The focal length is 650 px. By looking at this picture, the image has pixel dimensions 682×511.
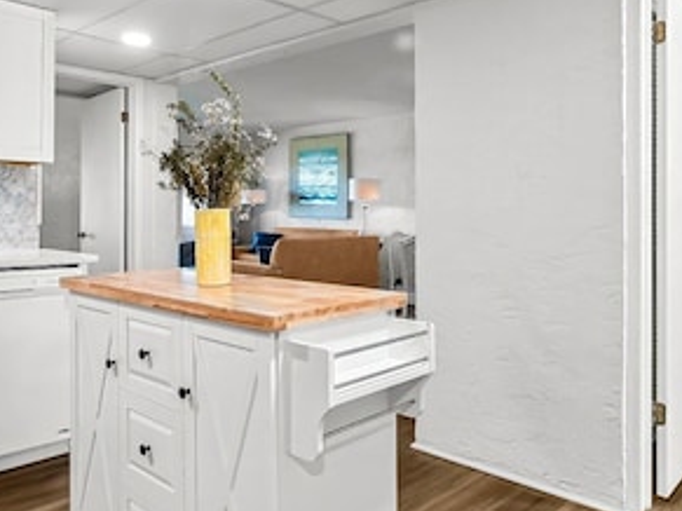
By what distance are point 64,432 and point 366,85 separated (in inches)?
182

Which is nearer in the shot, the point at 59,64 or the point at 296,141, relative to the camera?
the point at 59,64

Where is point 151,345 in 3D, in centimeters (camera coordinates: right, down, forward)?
(-55, 25, 186)

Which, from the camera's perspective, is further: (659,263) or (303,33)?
(303,33)

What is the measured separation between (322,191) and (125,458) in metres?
7.37

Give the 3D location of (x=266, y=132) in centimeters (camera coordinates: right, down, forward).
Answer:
(-24, -40, 203)

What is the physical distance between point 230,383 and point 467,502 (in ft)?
5.08

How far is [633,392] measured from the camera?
2626 millimetres

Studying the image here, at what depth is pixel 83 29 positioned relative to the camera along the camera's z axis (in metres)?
3.58

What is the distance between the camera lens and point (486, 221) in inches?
118

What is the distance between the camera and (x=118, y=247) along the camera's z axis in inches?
190

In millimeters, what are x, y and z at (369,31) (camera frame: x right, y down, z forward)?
(158, -1281, 3582)

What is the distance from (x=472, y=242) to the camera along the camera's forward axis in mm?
3048

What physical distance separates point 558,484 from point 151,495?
1.74 metres

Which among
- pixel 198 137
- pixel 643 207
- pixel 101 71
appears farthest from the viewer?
pixel 101 71

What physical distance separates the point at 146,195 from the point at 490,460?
10.3 ft

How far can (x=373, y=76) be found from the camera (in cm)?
617

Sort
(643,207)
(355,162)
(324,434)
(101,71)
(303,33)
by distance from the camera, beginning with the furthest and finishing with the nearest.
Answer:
1. (355,162)
2. (101,71)
3. (303,33)
4. (643,207)
5. (324,434)

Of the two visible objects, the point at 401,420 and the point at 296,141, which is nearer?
the point at 401,420

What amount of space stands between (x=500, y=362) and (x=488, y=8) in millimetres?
1612

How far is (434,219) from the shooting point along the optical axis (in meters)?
3.19

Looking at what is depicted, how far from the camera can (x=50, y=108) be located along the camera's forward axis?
330 cm

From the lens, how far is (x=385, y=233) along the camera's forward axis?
859cm
